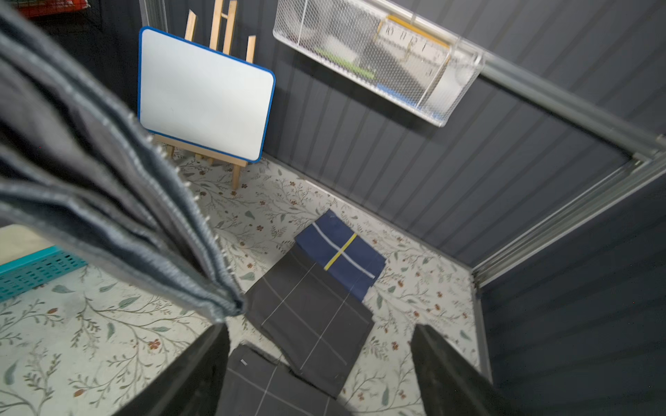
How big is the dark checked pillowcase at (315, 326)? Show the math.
True size ≈ 23.5 cm
Endpoints: (262, 277), (354, 362)
Size in the image = √((354 - 262)² + (362 - 277)²) = 125 px
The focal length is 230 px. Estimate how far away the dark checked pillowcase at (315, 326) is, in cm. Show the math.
Depth = focal length · true size / size in the image = 230 · 23.5 / 125 = 43.2 cm
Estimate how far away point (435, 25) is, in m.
0.463
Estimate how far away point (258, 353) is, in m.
0.409
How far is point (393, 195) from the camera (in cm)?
72.1
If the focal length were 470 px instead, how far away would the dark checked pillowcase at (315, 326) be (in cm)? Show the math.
Depth = focal length · true size / size in the image = 470 · 23.5 / 125 = 88.4 cm
